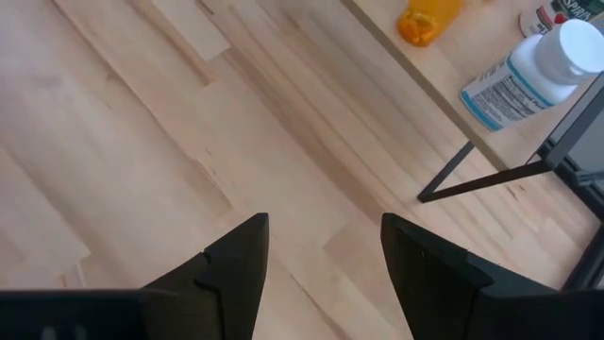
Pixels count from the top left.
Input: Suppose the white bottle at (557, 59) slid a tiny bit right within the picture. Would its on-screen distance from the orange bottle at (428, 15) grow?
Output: yes
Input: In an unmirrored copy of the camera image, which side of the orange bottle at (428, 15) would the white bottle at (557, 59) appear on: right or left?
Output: right
